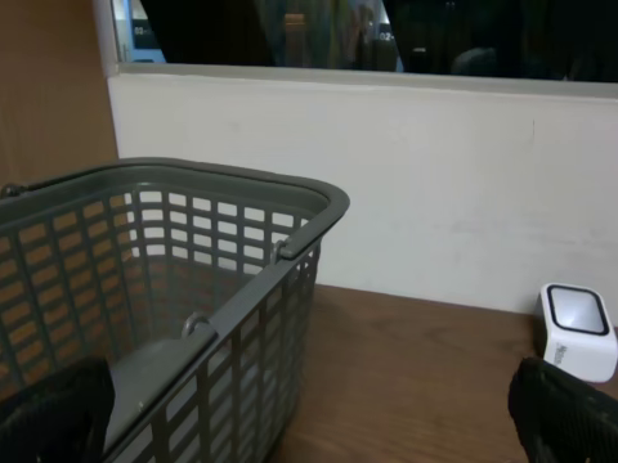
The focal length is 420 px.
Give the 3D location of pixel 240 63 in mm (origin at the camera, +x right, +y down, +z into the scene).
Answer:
(-115, -279, 694)

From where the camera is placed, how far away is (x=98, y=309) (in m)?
0.472

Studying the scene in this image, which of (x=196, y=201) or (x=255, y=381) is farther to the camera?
(x=196, y=201)

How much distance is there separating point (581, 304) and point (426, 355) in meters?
0.233

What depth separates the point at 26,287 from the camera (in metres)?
0.389

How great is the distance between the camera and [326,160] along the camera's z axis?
26.90 inches

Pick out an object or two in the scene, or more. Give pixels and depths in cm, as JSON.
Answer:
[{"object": "scanner", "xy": [576, 331], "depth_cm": 55.9}]

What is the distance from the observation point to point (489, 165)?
629 mm

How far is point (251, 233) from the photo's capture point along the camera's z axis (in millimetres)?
486

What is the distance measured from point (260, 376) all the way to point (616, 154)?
0.587 metres

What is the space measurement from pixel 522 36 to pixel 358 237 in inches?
15.28

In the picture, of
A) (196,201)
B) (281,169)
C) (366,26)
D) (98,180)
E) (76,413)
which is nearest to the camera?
(76,413)

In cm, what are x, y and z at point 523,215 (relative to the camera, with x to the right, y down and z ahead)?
(33.3, -2.5, 64.7)

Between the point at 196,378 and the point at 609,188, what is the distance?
2.119 feet

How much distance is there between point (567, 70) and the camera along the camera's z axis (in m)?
0.606

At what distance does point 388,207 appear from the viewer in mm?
691

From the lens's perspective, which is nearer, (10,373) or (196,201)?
(10,373)

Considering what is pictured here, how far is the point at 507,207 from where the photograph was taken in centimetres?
64.8
